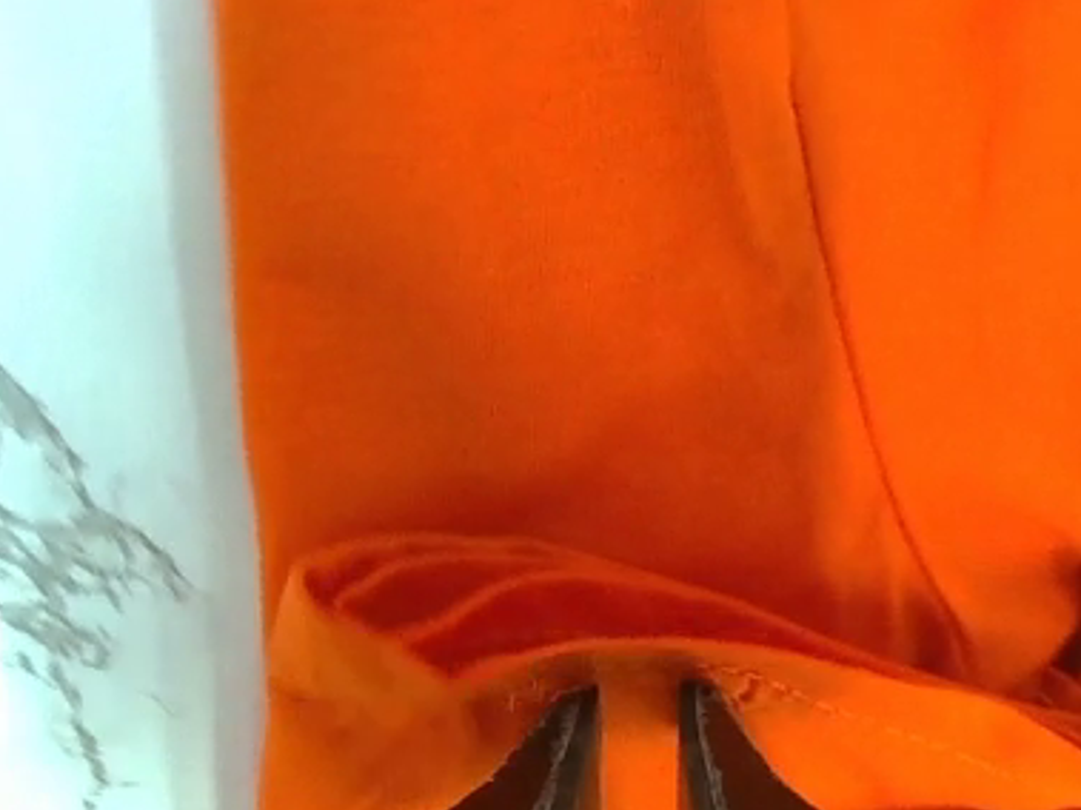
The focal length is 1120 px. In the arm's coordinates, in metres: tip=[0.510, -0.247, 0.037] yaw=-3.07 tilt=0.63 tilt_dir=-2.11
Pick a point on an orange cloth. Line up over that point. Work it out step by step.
Orange cloth: pixel (894, 306)
Where the gripper would land: (620, 693)
Gap right in the picture ≈ 0.046 m
Gap up in the picture ≈ 0.048 m
Picture right, in the arm's axes = (cos(yaw), sin(yaw)) = (cos(-3.07), sin(-3.07)) = (-0.997, -0.072)
Picture up, in the arm's axes = (-sin(yaw), cos(yaw)) = (0.072, -0.997)
Move = gap right × picture right + gap up × picture up = 0.046 × (-0.997, -0.072) + 0.048 × (0.072, -0.997) = (-0.042, -0.051) m
Goal = tip + move = (0.510, -0.247) + (-0.042, -0.051) = (0.468, -0.298) m
Length of the move = √((-0.042)² + (-0.051)²) = 0.066 m
Lined up already (within 0.02 m)? 0.066 ≥ 0.02, so no
